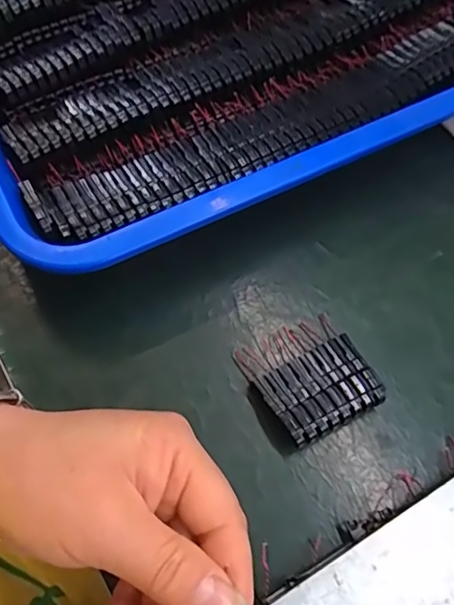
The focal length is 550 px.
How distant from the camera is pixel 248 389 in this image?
0.908 ft

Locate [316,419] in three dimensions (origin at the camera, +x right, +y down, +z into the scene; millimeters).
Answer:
(40, 55, 256)

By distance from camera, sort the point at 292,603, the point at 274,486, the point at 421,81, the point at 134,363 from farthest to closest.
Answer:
the point at 421,81, the point at 134,363, the point at 274,486, the point at 292,603

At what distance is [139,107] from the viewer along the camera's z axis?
0.31 m

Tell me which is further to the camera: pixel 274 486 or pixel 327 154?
pixel 327 154

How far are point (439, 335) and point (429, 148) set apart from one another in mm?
120

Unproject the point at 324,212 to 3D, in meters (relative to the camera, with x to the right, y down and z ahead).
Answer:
(0.053, -0.049, 0.316)

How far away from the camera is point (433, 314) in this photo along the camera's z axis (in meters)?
0.30

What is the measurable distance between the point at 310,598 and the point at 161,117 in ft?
0.83

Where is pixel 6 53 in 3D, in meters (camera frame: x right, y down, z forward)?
(-0.139, -0.155, 0.352)

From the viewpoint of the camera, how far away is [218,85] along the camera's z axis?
32.3 cm

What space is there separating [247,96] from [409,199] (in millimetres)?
111

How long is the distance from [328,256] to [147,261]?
98 millimetres

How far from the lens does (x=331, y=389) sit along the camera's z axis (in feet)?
0.86

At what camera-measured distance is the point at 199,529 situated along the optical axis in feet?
0.62

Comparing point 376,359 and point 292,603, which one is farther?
point 376,359

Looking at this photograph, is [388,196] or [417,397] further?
[388,196]

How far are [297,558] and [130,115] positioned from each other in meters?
0.24

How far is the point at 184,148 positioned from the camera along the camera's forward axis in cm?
30.1

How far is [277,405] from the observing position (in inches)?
10.33

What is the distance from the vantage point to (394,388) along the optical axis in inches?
11.06

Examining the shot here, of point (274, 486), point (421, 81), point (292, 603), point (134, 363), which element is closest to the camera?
point (292, 603)

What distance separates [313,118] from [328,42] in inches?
2.37
